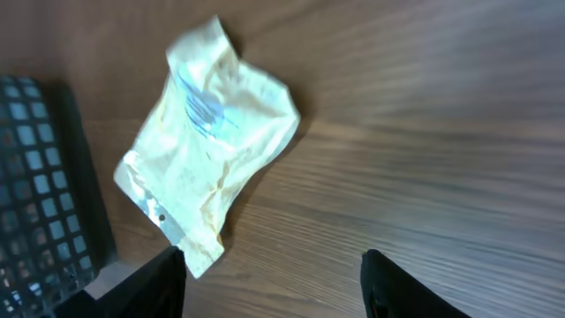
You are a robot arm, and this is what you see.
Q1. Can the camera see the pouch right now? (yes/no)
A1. Yes.

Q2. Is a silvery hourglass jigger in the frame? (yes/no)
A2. No.

